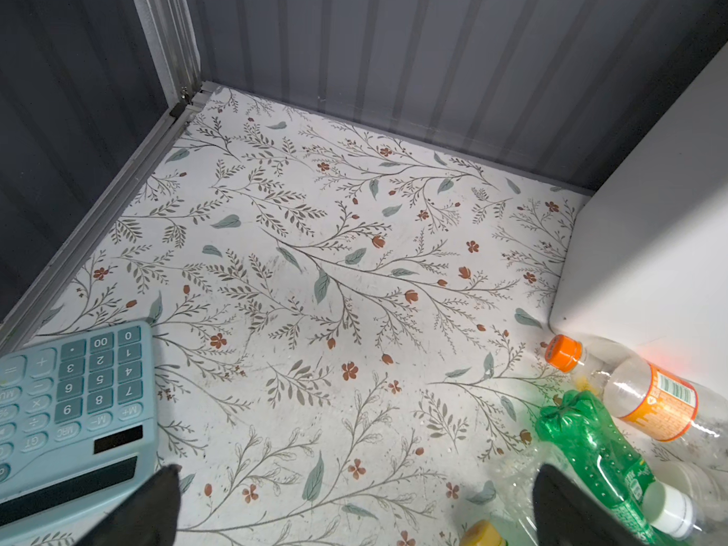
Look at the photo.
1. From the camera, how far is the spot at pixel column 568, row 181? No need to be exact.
Approximately 55 centimeters.
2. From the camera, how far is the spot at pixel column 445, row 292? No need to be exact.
Approximately 40 centimeters.
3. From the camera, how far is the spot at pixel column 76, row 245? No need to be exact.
Approximately 42 centimeters.
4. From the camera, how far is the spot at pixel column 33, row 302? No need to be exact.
Approximately 37 centimeters.
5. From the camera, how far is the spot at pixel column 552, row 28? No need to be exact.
Approximately 41 centimeters.
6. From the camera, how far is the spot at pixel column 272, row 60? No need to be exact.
Approximately 51 centimeters.
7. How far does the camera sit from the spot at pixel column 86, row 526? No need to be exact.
Approximately 25 centimeters.
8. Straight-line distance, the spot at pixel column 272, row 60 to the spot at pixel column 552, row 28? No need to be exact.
Approximately 36 centimeters.
